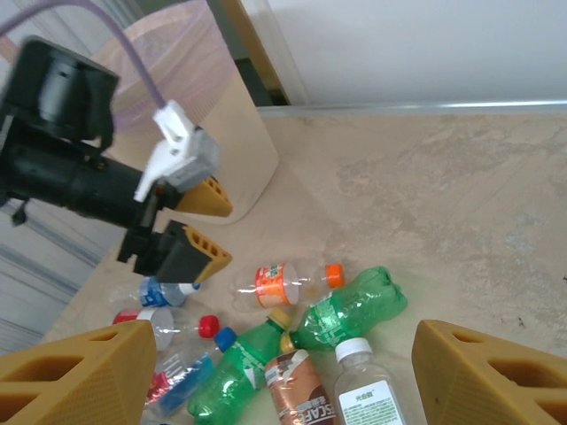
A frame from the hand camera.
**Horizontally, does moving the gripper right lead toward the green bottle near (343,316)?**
yes

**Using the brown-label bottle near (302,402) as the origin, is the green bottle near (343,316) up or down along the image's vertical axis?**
up

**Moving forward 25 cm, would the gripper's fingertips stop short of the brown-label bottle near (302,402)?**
no

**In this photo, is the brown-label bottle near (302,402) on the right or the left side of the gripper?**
right

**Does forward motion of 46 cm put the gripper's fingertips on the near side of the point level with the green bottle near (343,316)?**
no

